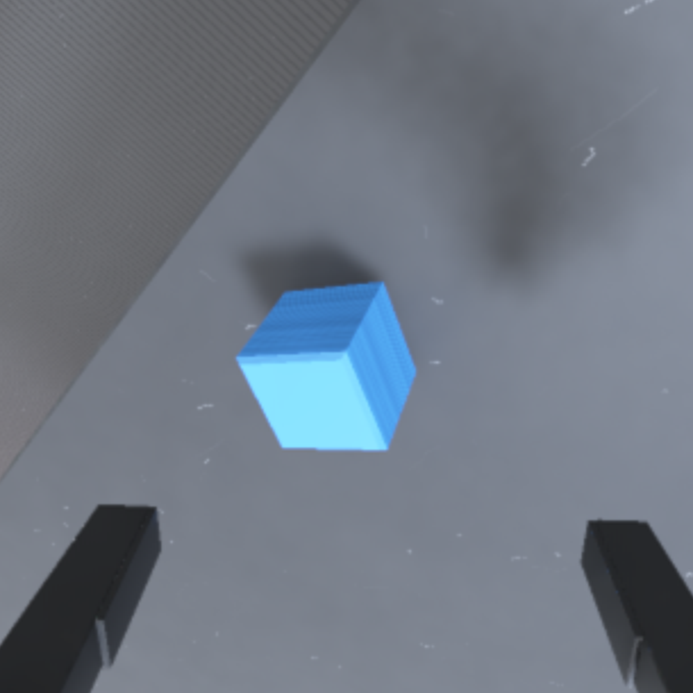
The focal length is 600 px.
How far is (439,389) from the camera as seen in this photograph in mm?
189

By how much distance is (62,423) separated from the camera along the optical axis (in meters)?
0.284

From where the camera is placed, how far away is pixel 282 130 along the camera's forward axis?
0.487 ft

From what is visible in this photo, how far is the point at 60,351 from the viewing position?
1502mm

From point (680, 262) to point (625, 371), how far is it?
36mm

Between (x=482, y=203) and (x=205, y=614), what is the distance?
0.971ft

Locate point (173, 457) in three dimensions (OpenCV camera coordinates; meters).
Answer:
(-0.072, 0.044, 0.269)

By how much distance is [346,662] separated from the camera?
33.1 centimetres

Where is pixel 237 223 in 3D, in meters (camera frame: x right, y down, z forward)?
(-0.032, -0.037, 0.174)

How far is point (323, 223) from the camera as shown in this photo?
16.3 centimetres

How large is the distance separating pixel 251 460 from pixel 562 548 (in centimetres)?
11.8

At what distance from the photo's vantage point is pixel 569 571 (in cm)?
22.3

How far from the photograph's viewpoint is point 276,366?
15.7 centimetres
